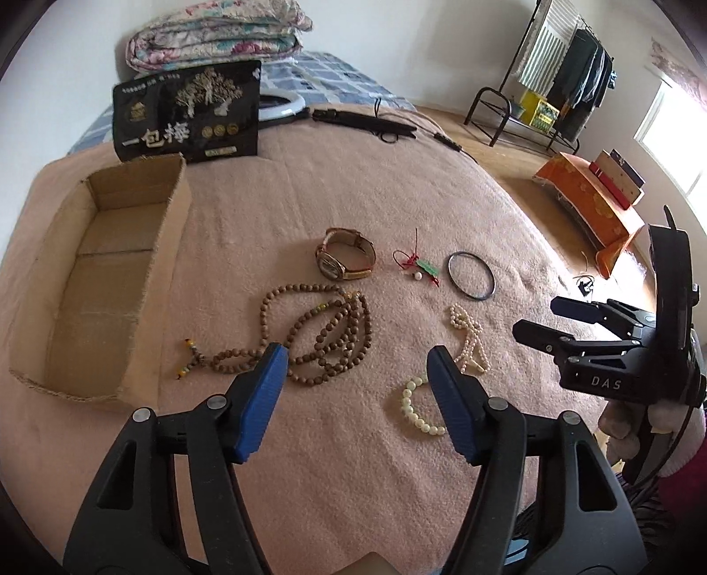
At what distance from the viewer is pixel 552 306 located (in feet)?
0.720

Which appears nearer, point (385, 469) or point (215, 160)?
point (385, 469)

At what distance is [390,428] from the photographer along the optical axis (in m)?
0.196

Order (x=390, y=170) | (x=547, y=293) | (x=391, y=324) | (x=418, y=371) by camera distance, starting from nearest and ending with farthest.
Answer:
(x=418, y=371), (x=391, y=324), (x=547, y=293), (x=390, y=170)

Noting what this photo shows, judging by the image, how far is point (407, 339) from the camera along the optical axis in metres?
0.246

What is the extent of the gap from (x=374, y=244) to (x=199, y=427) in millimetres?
264

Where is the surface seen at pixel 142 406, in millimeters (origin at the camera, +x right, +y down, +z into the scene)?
(-150, 90, 134)

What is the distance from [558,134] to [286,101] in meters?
2.572

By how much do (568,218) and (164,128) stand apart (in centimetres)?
190.0

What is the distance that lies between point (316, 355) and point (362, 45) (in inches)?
70.03

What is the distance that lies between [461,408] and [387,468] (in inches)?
5.79

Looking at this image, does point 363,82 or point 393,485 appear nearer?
point 393,485

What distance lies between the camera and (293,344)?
0.220 meters

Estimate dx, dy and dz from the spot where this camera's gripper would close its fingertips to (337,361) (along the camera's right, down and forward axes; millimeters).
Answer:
(-14, 34, 89)

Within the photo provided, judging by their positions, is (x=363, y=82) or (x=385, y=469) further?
(x=363, y=82)

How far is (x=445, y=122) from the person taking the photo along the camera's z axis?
1.608 m

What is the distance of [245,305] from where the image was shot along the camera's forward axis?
8.98 inches

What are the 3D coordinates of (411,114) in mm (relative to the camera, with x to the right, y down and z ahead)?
(146, -427, 605)

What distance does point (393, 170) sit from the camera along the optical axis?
411 millimetres

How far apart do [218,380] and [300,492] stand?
0.108 meters

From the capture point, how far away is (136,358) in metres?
0.128

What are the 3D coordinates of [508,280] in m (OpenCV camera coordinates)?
(0.208, 0.001, 0.328)

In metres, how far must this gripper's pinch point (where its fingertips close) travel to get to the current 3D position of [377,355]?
0.108

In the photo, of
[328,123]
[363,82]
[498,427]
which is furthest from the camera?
[363,82]

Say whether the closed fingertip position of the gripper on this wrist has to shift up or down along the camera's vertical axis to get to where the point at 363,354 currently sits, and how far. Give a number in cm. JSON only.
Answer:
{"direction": "down", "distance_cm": 2.9}

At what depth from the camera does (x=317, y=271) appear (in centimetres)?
26.6

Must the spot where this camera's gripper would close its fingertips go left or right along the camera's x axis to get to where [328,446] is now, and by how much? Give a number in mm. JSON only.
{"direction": "left", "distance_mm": 20}
